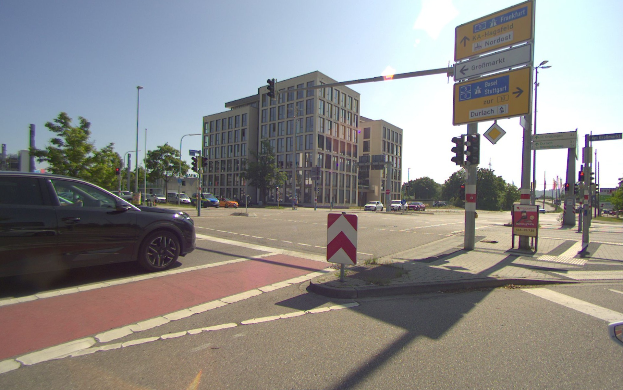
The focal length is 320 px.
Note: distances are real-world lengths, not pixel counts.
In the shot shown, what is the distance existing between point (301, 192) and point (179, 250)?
197 ft

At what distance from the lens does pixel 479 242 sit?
9.80 m

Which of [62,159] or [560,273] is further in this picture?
[62,159]

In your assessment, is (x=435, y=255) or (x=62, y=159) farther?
(x=62, y=159)

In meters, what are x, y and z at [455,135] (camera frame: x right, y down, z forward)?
(4.02, -1.70, 9.09)

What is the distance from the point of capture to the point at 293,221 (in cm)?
1622

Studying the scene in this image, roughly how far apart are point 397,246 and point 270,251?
3661mm

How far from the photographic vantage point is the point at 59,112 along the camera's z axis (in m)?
22.4

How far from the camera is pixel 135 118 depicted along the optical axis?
2785cm

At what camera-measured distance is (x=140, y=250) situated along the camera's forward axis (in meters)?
5.64

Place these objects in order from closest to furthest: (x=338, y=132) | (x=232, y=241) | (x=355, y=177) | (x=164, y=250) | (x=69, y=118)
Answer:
(x=164, y=250) → (x=232, y=241) → (x=69, y=118) → (x=338, y=132) → (x=355, y=177)

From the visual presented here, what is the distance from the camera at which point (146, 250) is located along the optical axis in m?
5.73

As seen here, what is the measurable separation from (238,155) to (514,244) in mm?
75089

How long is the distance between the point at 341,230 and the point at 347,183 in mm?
70692

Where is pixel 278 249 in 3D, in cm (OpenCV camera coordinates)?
(-91, 129, 823)

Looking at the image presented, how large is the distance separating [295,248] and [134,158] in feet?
82.2

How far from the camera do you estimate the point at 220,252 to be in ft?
25.3

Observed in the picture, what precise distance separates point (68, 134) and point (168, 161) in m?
19.2

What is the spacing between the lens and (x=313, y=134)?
64.8 metres

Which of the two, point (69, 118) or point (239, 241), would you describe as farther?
point (69, 118)

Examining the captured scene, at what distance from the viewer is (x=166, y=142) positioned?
4323 centimetres

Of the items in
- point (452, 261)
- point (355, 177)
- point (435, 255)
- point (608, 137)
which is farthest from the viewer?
point (355, 177)

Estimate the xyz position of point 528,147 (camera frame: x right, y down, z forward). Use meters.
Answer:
(6.32, -1.42, 9.41)
